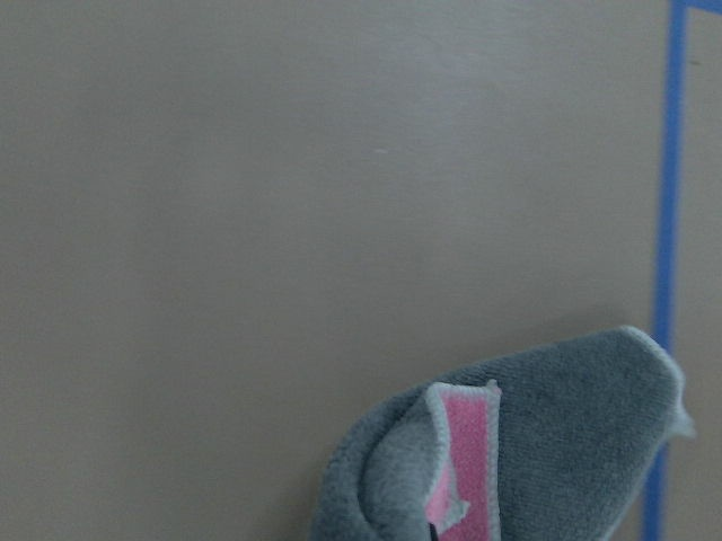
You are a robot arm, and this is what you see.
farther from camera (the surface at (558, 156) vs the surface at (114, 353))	the surface at (558, 156)
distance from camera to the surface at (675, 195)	26.2 cm
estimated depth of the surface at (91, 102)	22.7 cm
